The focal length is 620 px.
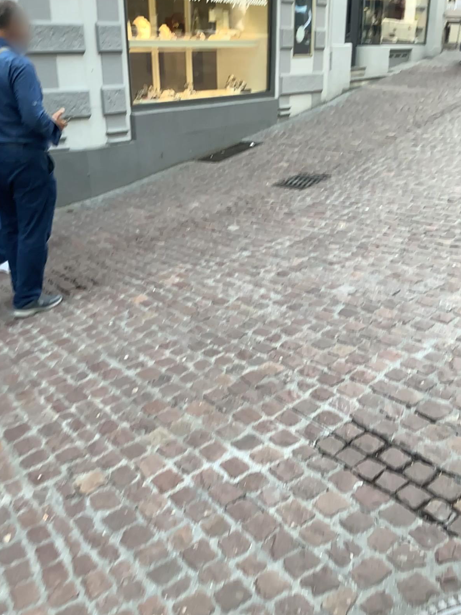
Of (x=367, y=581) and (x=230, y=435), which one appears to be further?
(x=230, y=435)

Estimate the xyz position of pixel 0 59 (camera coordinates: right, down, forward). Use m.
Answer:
(-1.20, -1.29, 3.27)

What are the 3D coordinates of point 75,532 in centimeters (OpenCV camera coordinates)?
(-50, 73, 199)

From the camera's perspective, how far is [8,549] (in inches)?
77.0

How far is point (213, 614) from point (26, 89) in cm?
280

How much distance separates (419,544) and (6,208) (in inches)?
113

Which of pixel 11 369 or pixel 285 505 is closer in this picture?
pixel 285 505

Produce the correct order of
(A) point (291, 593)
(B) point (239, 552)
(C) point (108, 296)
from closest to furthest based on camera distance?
1. (A) point (291, 593)
2. (B) point (239, 552)
3. (C) point (108, 296)

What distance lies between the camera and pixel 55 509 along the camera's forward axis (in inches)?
82.9

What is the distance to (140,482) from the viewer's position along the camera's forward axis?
7.16ft

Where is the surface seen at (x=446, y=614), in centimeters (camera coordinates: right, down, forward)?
(55, 78, 157)

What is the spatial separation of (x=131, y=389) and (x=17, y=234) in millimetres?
1400

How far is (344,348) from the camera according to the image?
9.53 feet

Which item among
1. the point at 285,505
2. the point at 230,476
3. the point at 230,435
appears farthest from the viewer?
the point at 230,435

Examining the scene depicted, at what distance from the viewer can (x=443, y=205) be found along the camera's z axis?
4876 mm

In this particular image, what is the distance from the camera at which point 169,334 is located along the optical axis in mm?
3310

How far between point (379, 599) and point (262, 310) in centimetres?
195

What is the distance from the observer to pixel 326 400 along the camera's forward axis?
253 centimetres

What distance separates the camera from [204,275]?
160 inches

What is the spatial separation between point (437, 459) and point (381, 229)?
2.67 m

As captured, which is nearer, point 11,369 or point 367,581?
point 367,581

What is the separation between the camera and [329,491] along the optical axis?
203 centimetres

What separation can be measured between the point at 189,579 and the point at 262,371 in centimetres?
118
